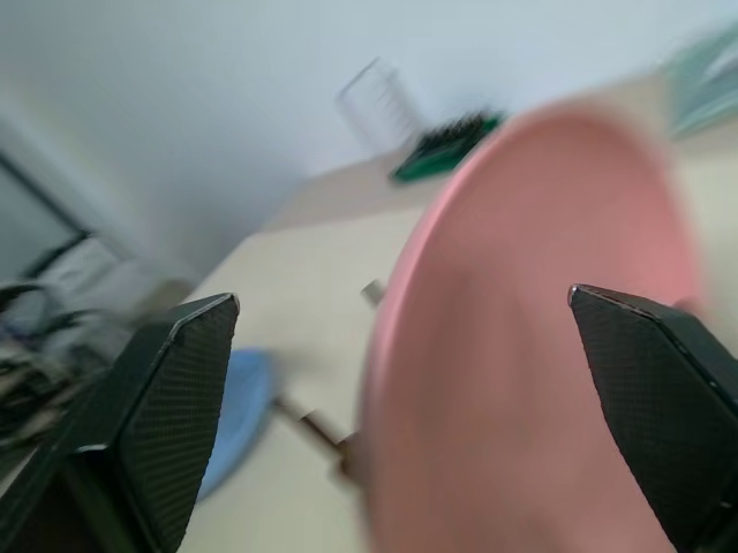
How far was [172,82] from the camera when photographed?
94.7cm

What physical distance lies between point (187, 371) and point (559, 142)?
0.110 metres

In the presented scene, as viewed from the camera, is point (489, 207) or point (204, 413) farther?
point (489, 207)

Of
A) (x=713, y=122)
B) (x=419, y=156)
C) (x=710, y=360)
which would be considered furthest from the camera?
(x=419, y=156)

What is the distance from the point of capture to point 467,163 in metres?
0.105

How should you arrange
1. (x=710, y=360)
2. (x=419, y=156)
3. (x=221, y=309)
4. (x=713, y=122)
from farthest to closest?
(x=419, y=156), (x=713, y=122), (x=221, y=309), (x=710, y=360)

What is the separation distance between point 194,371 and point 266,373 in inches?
15.86

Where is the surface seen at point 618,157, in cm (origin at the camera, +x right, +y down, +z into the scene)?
(8.0, -3.7, 14.3)

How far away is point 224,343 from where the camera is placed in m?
0.091

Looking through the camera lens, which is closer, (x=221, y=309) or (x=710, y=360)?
(x=710, y=360)

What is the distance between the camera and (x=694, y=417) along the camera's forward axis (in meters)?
0.064

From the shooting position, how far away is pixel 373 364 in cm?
9.3

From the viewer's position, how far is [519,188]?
0.384 feet

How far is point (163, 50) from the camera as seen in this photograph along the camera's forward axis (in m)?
0.894

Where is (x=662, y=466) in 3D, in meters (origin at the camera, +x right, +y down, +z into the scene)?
(0.047, 0.031, 0.072)

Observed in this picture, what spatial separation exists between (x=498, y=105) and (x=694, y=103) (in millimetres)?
274

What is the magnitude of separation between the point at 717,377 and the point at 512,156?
2.67 inches

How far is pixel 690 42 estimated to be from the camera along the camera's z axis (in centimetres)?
46.9

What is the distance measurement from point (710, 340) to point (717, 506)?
24 millimetres

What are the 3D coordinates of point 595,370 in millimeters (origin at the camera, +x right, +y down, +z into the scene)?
(48, 20, 94)

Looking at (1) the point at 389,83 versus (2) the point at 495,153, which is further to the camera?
(1) the point at 389,83

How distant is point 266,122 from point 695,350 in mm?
919

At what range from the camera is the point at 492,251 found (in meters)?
0.110
